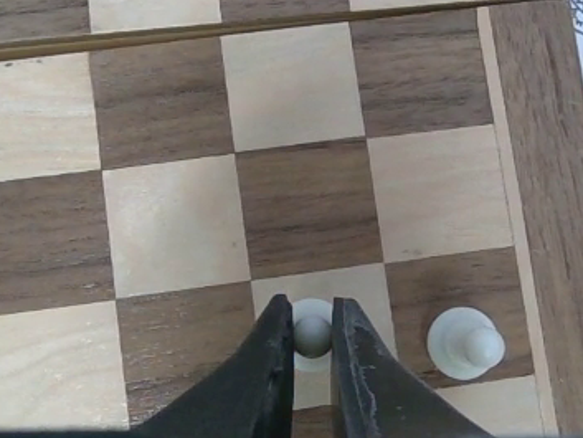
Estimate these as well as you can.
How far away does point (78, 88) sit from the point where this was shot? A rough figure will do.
17 centimeters
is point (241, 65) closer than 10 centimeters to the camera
no
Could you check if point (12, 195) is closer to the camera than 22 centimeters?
yes
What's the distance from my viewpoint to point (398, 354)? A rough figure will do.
16 centimeters
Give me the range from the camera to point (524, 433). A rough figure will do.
16 centimeters
